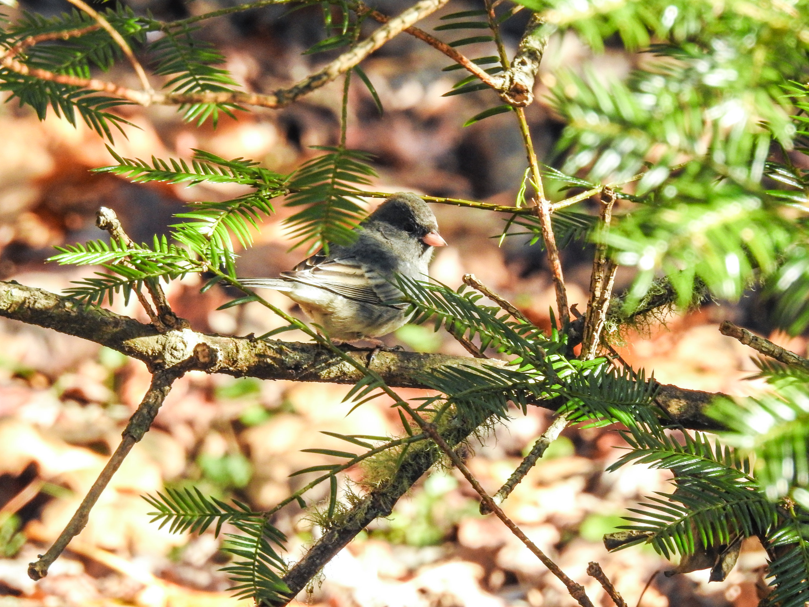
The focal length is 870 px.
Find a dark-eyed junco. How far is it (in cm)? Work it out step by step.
Position in the image: (365, 271)
Opposite edges: (306, 315), (434, 218)
Size in the image = sqrt((434 - 306)**2 + (315 - 218)**2) = 161 px
Real size ~ 10.2 cm
Distance = focal length * real size / size in the image = 870 * 10.2 / 161 = 55.1 cm
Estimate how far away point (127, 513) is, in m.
0.569
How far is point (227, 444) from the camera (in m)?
0.646
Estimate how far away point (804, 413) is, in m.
0.209
